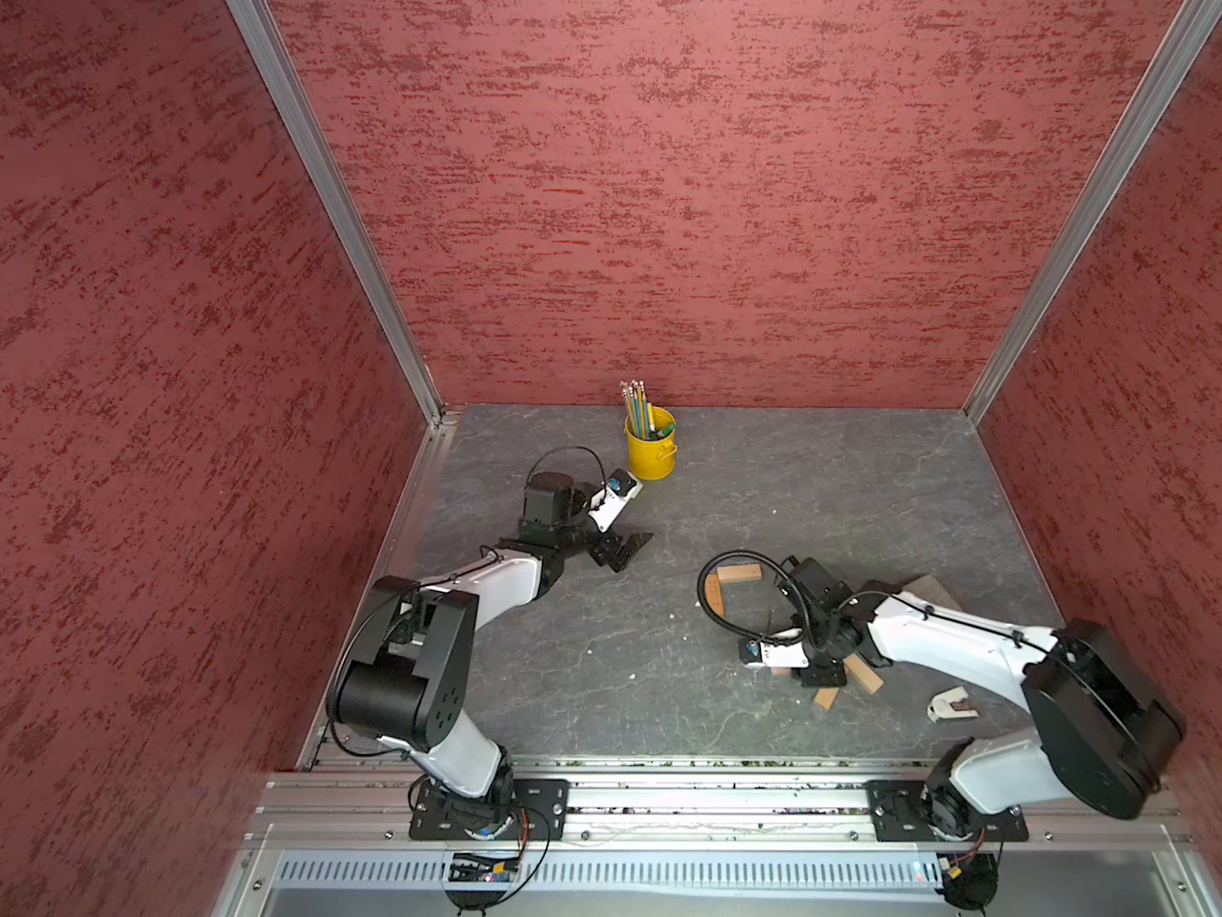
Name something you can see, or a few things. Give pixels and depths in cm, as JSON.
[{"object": "small white plastic clip", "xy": [952, 703], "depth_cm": 83.2}, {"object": "bundle of coloured pencils", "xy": [640, 411], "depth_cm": 104.4}, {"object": "yellow metal pencil bucket", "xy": [651, 461], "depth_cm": 107.7}]
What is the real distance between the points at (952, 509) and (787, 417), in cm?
37.6
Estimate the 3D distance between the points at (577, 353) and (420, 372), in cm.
33.0
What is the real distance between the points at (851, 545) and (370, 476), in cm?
88.8
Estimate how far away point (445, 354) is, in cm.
116.4
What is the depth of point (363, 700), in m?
0.462
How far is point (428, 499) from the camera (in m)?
1.104
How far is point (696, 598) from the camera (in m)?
0.741
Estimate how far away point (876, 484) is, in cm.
111.9
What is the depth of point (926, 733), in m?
0.826
